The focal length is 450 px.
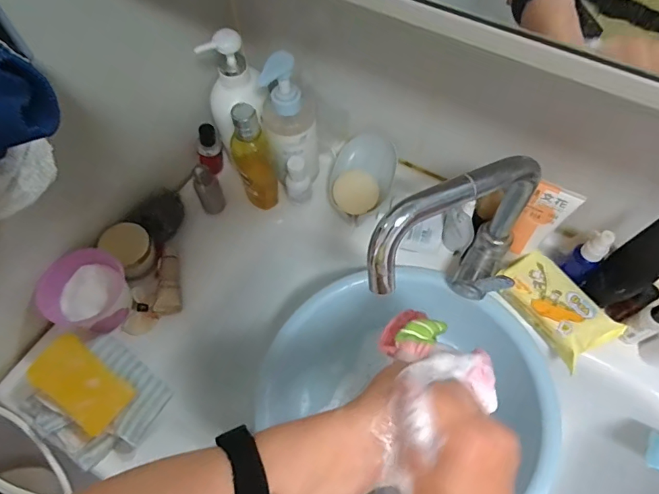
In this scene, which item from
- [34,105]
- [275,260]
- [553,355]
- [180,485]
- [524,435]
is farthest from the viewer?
[275,260]

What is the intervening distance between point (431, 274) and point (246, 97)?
0.322 metres

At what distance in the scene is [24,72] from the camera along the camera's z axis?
28.0cm

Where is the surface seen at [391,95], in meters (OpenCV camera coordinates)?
(0.079, -0.193, 0.575)

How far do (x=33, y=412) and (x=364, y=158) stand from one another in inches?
18.84

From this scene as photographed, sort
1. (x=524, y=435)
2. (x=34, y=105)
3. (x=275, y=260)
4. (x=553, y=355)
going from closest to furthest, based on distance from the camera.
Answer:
(x=34, y=105) < (x=524, y=435) < (x=553, y=355) < (x=275, y=260)

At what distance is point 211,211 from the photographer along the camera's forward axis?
60.1cm

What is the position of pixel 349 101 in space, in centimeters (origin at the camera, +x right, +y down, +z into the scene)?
(2.6, -18.7, 57.7)

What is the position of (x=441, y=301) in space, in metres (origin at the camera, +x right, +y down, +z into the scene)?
(0.144, 0.071, 0.582)

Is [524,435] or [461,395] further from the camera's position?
[524,435]

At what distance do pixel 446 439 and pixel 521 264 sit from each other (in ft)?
1.015

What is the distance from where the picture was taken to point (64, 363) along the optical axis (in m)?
0.469

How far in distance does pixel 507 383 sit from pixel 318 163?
37.2cm

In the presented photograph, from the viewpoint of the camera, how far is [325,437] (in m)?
0.303

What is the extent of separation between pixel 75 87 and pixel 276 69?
0.660ft

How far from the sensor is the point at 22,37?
0.364 meters

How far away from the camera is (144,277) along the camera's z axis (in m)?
0.548

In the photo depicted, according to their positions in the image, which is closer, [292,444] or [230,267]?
[292,444]

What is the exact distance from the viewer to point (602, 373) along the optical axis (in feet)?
1.724

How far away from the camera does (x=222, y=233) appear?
23.88 inches

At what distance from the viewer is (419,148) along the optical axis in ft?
1.971

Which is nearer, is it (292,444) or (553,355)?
(292,444)

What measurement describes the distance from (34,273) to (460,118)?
0.532 metres
